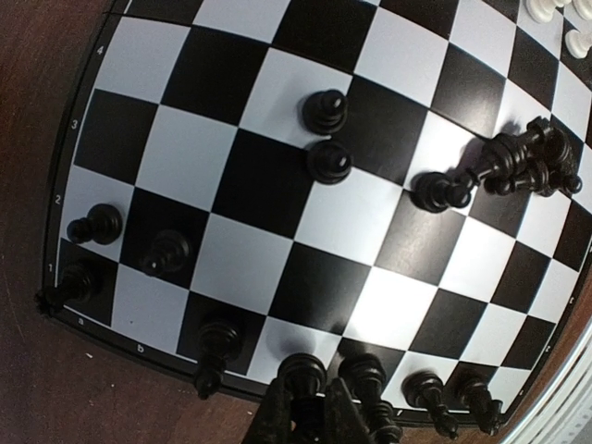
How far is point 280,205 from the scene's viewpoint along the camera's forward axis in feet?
0.357

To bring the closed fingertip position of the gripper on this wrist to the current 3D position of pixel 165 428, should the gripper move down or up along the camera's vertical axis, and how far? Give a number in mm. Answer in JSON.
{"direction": "down", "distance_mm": 63}

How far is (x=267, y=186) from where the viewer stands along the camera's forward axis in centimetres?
10.7

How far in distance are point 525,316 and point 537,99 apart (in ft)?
0.351

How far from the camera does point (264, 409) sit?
7.4 cm

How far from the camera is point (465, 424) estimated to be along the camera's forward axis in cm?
14.0

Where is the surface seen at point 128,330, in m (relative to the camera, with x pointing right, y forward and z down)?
(-0.075, 0.114, 0.043)

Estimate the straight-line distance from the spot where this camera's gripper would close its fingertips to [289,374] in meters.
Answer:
0.012

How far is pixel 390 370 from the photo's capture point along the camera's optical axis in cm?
12.7

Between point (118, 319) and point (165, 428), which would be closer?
point (118, 319)

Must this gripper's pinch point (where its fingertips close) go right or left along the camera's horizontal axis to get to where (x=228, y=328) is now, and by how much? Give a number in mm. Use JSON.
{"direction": "left", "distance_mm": 30}

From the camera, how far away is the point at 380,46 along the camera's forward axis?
10.0 cm

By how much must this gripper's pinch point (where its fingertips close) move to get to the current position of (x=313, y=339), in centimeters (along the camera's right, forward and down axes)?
(0.2, 2.7, -0.9)

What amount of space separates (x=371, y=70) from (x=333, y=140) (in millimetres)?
31

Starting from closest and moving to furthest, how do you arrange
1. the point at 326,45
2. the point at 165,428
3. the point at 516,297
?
1. the point at 326,45
2. the point at 516,297
3. the point at 165,428

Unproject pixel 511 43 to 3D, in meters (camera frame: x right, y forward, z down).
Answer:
(0.093, 0.101, -0.085)

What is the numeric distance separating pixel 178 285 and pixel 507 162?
132mm

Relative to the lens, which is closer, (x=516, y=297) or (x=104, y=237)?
(x=104, y=237)

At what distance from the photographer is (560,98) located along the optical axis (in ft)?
0.354

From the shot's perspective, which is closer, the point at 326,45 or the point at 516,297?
the point at 326,45

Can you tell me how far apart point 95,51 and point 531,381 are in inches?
11.05

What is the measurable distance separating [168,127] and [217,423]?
0.494 ft

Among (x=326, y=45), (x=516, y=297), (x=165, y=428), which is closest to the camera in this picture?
(x=326, y=45)

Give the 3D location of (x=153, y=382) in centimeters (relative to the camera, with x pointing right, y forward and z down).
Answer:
(-8.0, 13.9, 8.0)

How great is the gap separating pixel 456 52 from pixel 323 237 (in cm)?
9.3

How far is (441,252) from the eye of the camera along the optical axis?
11.7 cm

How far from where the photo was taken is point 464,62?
0.103m
